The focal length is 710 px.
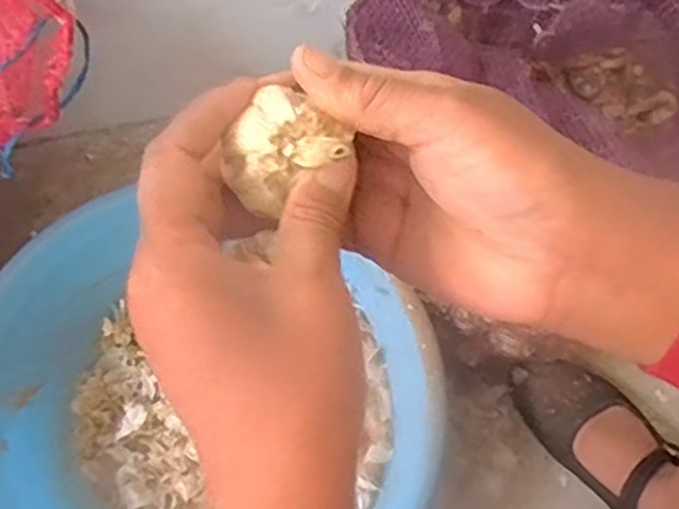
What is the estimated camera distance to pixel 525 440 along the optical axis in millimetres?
700

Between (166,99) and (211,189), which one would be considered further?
(166,99)

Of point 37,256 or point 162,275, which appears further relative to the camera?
point 37,256

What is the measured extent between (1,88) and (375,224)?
250 mm

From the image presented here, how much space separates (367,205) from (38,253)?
1.627 ft

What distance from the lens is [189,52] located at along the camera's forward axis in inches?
28.90

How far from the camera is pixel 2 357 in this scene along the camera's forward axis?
63.5 centimetres

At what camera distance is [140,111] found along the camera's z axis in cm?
80.6

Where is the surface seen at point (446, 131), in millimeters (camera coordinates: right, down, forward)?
(35, -40, 231)

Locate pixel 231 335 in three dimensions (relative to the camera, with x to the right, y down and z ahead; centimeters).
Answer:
(-3.1, 2.3, 20.6)

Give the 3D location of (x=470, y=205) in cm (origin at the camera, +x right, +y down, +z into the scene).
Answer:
(4.3, -1.6, 23.5)

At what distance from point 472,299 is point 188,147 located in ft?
0.362

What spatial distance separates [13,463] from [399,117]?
53.1 centimetres

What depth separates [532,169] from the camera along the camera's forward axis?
0.736ft

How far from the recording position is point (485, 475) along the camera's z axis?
0.699 metres

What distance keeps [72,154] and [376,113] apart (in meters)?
0.670

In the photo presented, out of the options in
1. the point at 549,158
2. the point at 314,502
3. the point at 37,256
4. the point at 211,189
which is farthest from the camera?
the point at 37,256

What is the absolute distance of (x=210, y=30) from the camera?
70.8cm

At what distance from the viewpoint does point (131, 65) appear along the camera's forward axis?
2.431 feet

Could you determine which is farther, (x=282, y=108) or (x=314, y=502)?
(x=282, y=108)

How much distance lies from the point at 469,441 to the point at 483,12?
0.404 metres

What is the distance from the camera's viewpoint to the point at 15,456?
619mm

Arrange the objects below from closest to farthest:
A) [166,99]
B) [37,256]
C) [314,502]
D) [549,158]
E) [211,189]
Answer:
[314,502] → [549,158] → [211,189] → [37,256] → [166,99]
